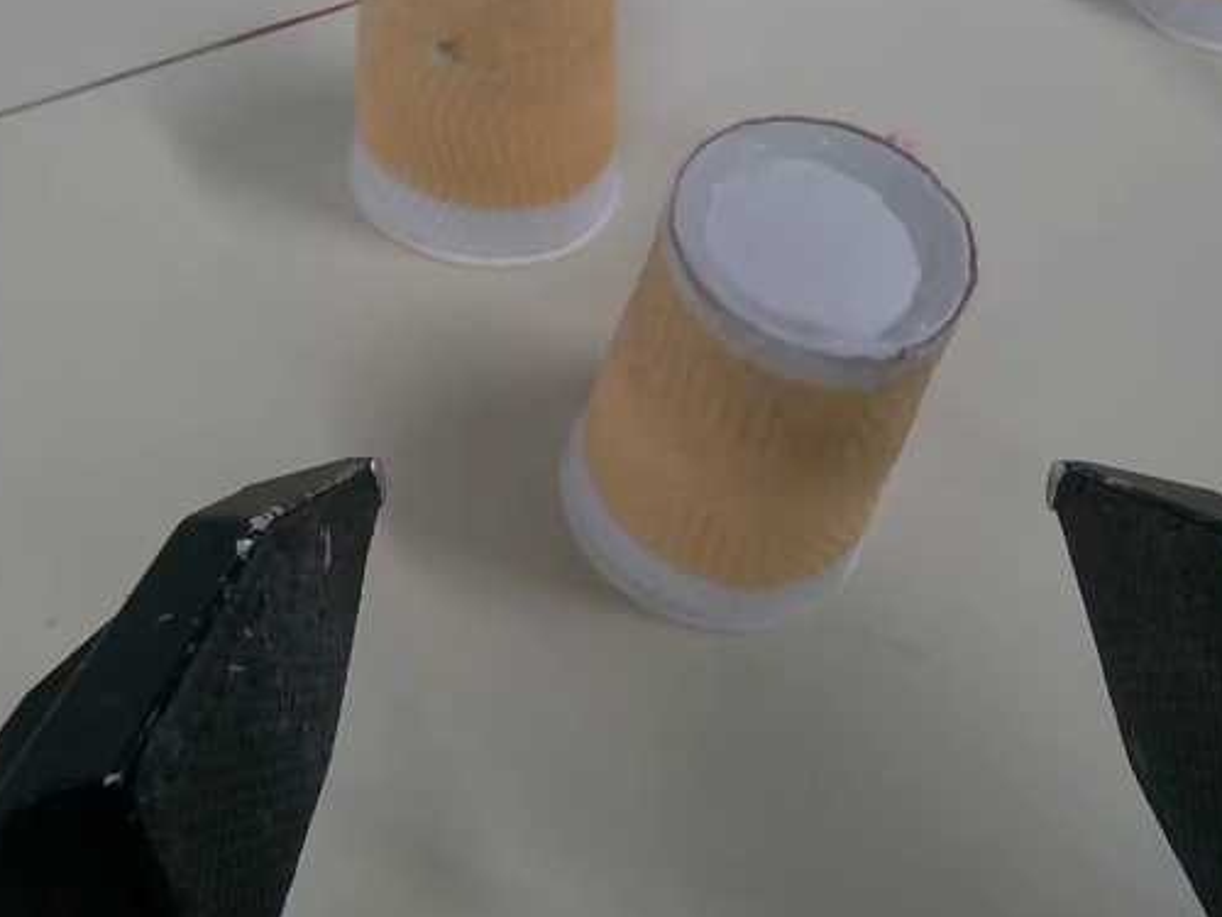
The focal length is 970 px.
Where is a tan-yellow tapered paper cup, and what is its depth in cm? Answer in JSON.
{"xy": [810, 272], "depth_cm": 16.3}
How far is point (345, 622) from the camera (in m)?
0.09
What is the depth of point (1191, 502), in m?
0.08
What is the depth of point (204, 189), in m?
0.26
